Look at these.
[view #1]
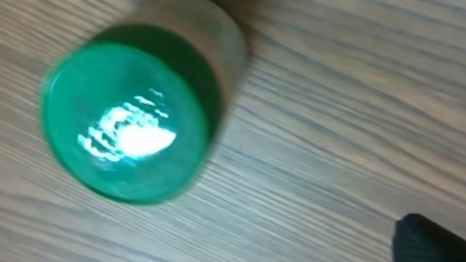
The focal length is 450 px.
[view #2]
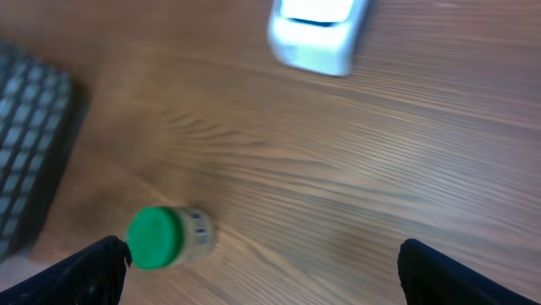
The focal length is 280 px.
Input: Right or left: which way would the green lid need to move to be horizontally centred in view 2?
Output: right
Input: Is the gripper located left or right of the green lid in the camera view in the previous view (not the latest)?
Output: right
